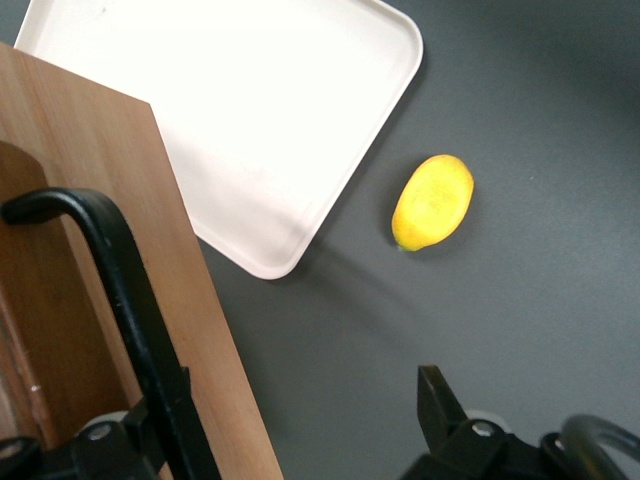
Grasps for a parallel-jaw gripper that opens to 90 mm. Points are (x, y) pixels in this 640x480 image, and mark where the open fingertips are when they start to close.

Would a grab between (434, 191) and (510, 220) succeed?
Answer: No

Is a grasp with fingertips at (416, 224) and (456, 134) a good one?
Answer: No

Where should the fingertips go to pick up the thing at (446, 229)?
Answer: [[392, 184], [468, 224]]

